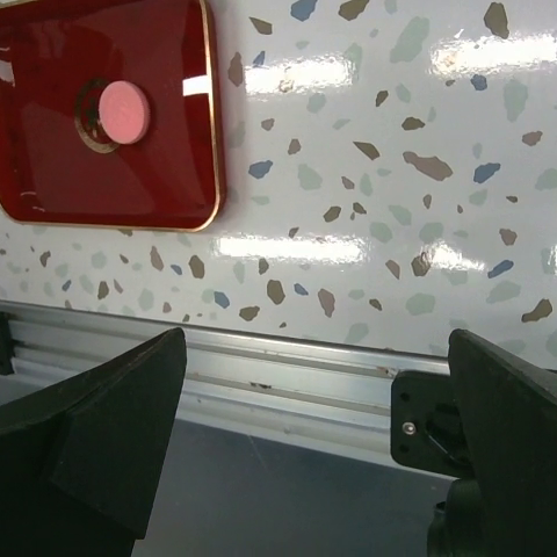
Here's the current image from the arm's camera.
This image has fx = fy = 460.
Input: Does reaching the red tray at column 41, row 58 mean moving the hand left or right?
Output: left
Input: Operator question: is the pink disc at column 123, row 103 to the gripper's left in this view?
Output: yes
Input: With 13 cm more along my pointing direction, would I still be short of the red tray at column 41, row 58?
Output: yes
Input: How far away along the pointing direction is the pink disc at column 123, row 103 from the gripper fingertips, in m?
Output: 0.235 m
